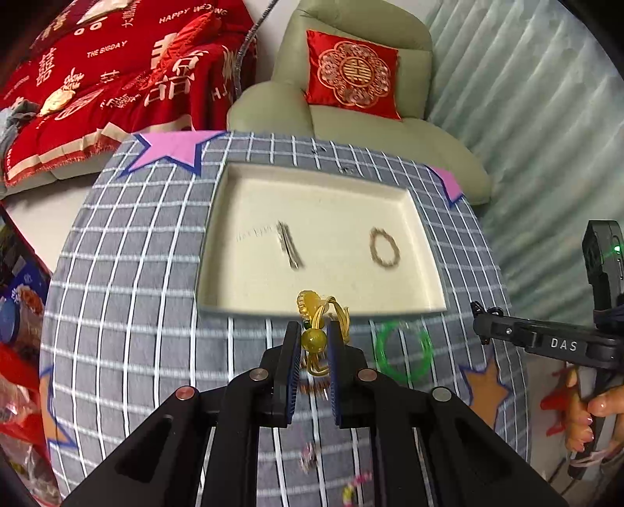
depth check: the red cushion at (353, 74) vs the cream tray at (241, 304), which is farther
The red cushion
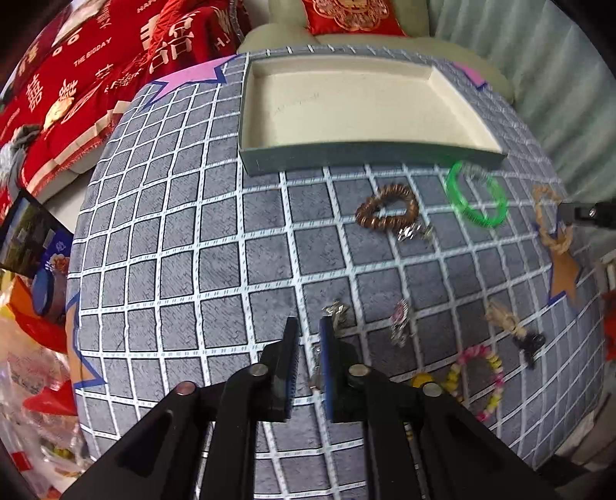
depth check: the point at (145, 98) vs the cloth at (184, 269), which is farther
The point at (145, 98)
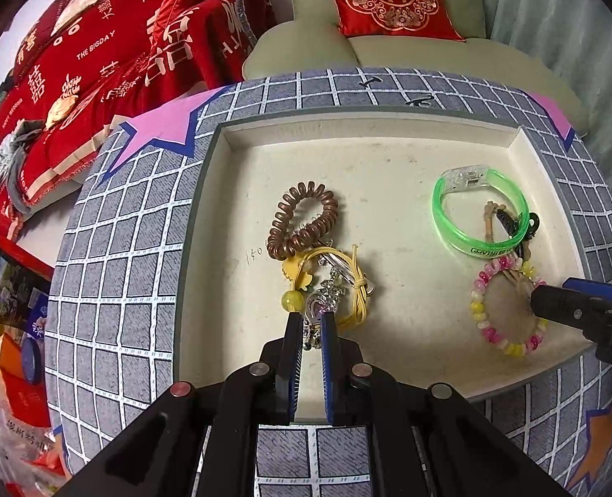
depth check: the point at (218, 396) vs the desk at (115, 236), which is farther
The desk at (115, 236)
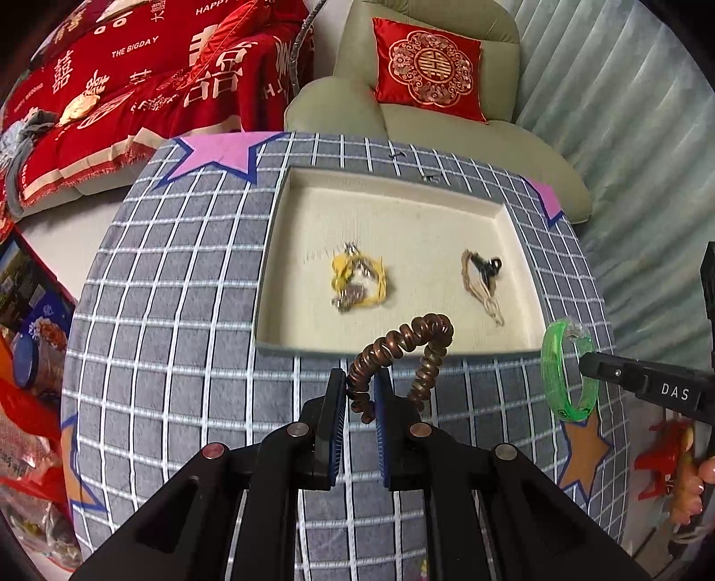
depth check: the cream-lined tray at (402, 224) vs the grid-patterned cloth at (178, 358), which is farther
The cream-lined tray
